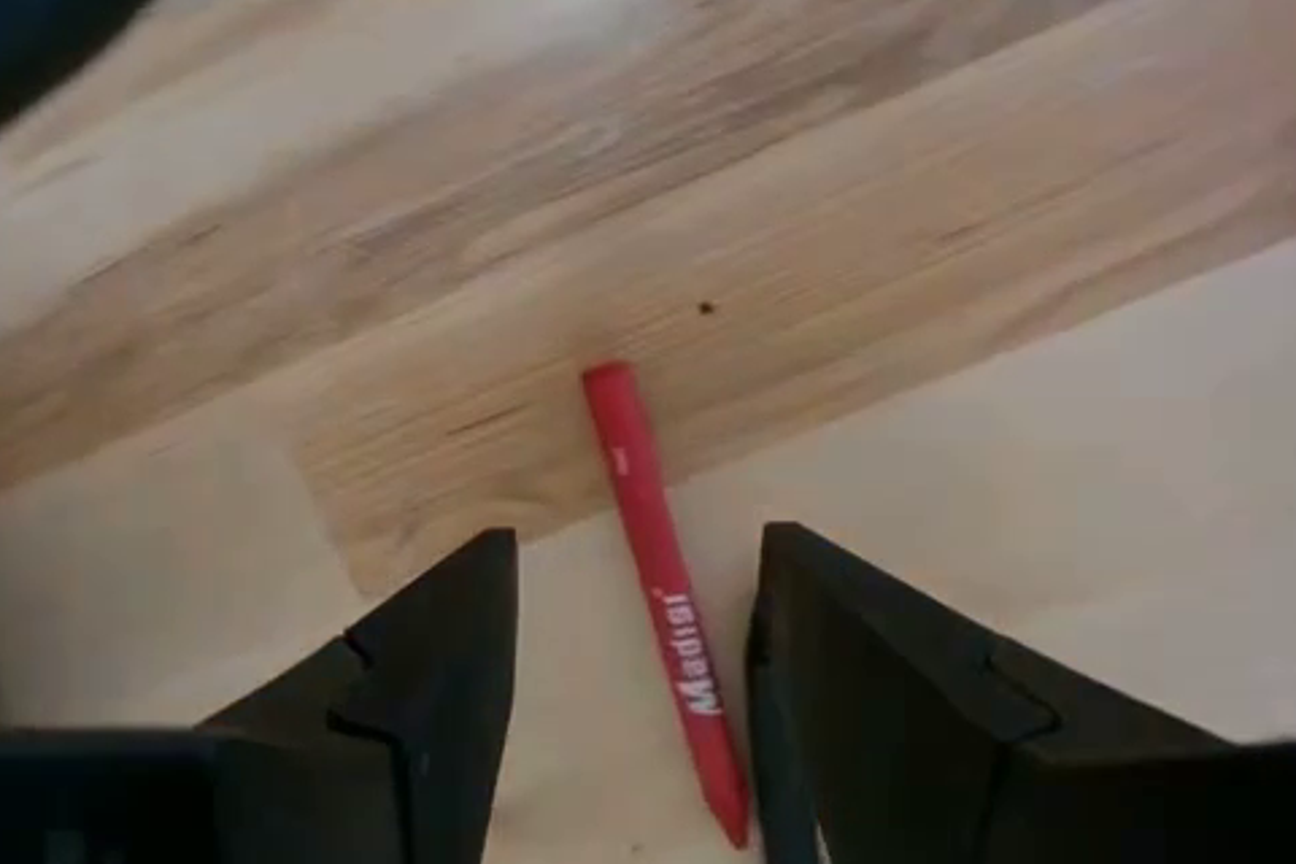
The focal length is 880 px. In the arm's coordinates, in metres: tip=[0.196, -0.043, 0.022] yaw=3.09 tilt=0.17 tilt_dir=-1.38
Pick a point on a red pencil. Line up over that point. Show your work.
Red pencil: at (665, 606)
Where the gripper would land: (637, 497)
Offset right in the picture: about 0.005 m
Offset up in the picture: about -0.019 m
Picture right, in the arm's axes = (cos(yaw), sin(yaw)) = (cos(3.09), sin(3.09)) = (-0.999, 0.052)
Picture up, in the arm's axes = (-sin(yaw), cos(yaw)) = (-0.052, -0.999)
Move = offset right * picture right + offset up * picture up = 0.005 * (-0.999, 0.052) + (-0.019) * (-0.052, -0.999) = (-0.004, 0.019) m
New position = tip + move = (0.196, -0.043) + (-0.004, 0.019) = (0.192, -0.024) m
Length of the move = sqrt((-0.004)^2 + 0.019^2) = 0.019 m
Lined up before the move (within 0.02 m)? 0.019 < 0.02, so yes
